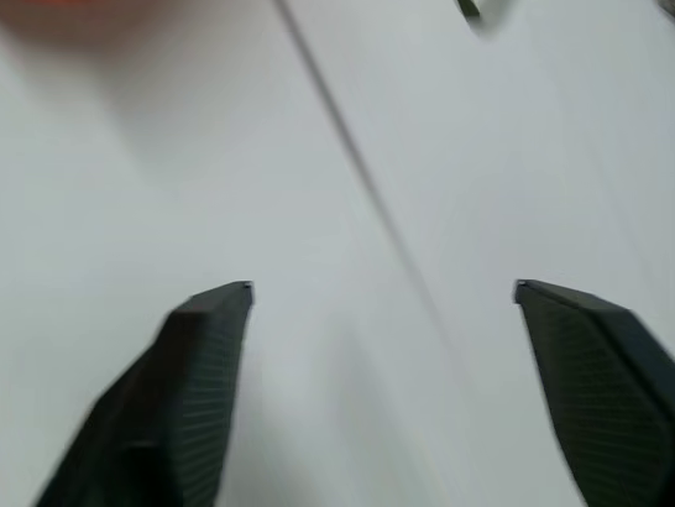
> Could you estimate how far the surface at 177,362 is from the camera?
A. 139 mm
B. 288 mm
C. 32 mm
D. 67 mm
D
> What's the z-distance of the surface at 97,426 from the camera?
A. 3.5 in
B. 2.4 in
B
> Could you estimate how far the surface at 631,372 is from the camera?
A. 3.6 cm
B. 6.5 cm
B
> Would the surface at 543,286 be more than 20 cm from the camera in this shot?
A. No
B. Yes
A
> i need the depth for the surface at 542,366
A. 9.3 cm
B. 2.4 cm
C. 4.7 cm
A
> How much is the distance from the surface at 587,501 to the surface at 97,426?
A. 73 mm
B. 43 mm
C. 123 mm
A
